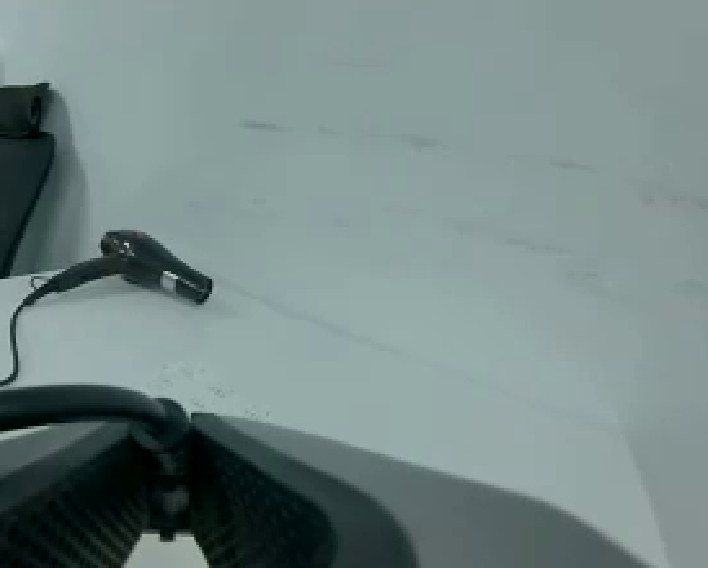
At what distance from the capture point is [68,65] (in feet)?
2.435

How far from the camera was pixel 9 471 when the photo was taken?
0.055m

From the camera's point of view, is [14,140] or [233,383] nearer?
[233,383]

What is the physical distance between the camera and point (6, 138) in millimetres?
739

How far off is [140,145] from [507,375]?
2.594 ft

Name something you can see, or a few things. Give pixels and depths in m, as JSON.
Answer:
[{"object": "plug", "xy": [164, 432], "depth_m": 0.091}]

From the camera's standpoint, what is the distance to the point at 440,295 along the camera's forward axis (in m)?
0.594

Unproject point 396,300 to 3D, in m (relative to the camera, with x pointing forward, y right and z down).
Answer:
(0.615, 0.063, 0.025)

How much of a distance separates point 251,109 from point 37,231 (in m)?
0.819

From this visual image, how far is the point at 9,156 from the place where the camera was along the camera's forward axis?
0.727 m

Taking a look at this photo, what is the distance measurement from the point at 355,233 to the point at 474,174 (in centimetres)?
18.8

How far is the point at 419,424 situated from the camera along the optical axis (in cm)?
45.9

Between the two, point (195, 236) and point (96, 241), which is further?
point (96, 241)

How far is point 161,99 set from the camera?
26.46 inches

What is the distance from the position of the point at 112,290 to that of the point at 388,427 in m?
0.449

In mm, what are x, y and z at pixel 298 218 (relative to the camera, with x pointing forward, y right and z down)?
(637, -86, -106)

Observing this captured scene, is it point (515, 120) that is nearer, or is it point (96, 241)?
point (515, 120)

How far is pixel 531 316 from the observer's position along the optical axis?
1.847 ft
